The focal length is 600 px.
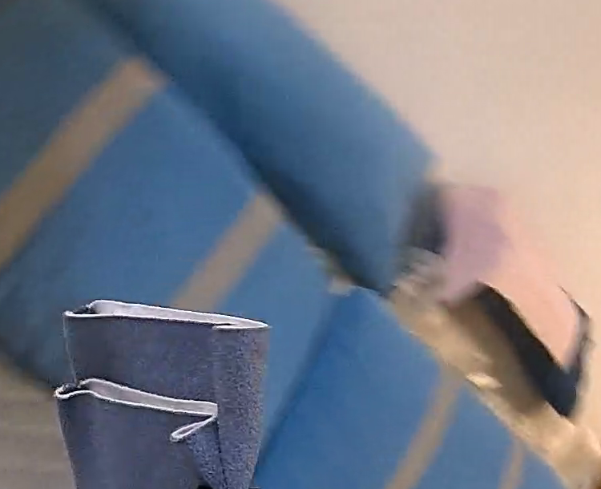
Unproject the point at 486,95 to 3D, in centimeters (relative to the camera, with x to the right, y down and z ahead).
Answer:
(35.7, -29.4, 108.9)

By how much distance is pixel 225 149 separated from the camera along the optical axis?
699 mm

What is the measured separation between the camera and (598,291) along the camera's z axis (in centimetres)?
122.3

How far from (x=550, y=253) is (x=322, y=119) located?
63.8 centimetres

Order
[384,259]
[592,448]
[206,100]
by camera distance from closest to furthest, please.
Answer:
[206,100] < [384,259] < [592,448]

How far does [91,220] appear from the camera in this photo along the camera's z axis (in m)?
0.57

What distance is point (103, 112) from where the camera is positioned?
580mm

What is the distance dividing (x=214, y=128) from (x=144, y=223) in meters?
0.20

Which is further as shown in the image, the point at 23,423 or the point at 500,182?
the point at 500,182

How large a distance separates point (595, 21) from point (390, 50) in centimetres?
48.8

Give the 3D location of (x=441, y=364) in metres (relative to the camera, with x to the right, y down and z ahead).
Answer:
(0.209, 0.169, 0.853)

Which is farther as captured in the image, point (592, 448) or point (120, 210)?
point (592, 448)

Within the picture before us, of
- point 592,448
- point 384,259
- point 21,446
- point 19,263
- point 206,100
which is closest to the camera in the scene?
point 21,446

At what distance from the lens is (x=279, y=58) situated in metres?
0.79

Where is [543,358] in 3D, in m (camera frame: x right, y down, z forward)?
(0.409, 0.172, 0.928)

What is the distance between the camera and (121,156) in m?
0.59

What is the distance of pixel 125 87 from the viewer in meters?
0.60

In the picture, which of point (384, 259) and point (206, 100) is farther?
point (384, 259)

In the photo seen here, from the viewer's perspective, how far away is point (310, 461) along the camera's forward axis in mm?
716

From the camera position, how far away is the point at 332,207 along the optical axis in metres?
0.81

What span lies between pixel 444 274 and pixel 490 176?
30.4 cm

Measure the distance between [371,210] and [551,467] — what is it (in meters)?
0.57

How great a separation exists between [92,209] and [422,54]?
2.351ft
